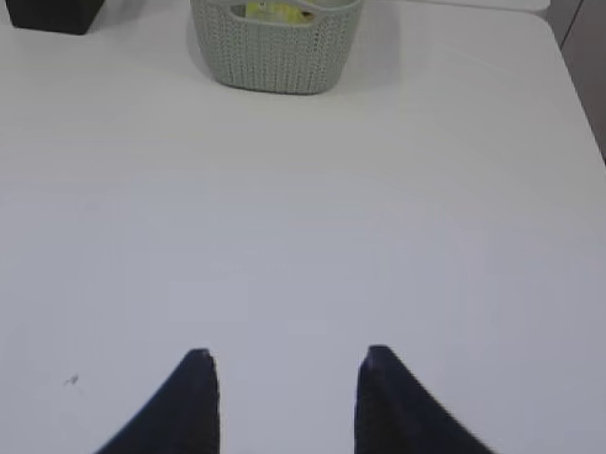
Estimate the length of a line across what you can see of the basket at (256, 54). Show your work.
Physical size ~ 13.5 cm
Edges: (196, 29), (354, 29)
Apparent size = 354 - 196 = 158 px
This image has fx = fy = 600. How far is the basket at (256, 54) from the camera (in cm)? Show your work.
Depth = focal length * physical size / apparent size = 600 * 13.5 / 158 = 51.3 cm
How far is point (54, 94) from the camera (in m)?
0.53
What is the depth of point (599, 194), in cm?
49.6
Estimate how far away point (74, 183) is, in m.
0.47
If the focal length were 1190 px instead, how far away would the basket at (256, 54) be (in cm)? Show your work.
Depth = focal length * physical size / apparent size = 1190 * 13.5 / 158 = 101.7 cm
